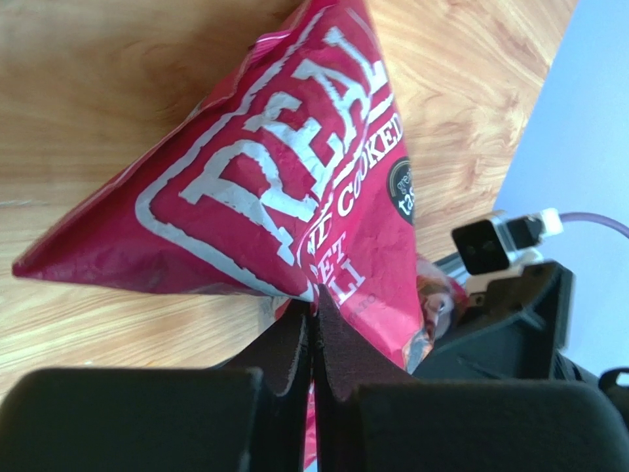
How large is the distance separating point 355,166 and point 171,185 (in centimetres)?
6.8

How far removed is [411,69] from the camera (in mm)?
299

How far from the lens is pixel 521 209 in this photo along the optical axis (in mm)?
670

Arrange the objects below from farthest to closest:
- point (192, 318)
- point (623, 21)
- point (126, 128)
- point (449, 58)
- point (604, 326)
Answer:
1. point (604, 326)
2. point (623, 21)
3. point (449, 58)
4. point (192, 318)
5. point (126, 128)

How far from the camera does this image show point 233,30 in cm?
17.7

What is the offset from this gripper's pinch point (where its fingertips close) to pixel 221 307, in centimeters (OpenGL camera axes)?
(-5.3, -2.1, -9.6)

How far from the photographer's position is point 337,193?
0.142 m

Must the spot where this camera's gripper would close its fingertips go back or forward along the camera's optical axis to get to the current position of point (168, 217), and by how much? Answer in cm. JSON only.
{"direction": "back", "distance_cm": 4.2}

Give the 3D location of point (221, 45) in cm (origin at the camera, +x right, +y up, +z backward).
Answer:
(-3.8, 7.9, -17.6)

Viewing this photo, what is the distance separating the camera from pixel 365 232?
0.165 meters

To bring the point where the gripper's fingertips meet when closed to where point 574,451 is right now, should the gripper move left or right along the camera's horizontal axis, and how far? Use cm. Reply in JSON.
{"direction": "right", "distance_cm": 1.9}

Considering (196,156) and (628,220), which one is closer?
(196,156)

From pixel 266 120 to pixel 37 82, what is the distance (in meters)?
0.074

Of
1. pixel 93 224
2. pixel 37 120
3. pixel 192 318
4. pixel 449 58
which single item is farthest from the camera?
pixel 449 58

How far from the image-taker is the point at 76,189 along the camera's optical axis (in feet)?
0.506

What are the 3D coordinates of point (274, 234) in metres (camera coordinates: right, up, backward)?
(-0.011, 0.000, -0.116)

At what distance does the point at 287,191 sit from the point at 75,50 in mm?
85

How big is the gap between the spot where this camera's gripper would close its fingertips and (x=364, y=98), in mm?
74

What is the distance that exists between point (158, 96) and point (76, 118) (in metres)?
0.032

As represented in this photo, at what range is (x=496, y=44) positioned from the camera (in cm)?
39.7

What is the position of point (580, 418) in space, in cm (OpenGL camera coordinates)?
(2.0, -1.4, -3.2)

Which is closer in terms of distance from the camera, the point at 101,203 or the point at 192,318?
the point at 101,203

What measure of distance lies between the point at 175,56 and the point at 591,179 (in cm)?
63.7

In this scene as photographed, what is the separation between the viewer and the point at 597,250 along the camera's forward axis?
62.3cm

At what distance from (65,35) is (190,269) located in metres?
0.088

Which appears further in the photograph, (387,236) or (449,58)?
(449,58)

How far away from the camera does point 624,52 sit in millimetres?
563
